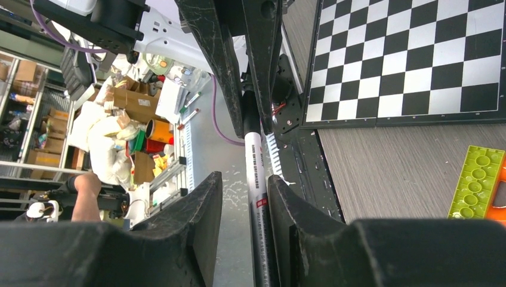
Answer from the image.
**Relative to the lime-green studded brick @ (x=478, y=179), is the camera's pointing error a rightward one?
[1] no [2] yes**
[1]

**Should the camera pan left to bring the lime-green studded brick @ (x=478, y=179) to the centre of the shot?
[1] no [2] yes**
[1]

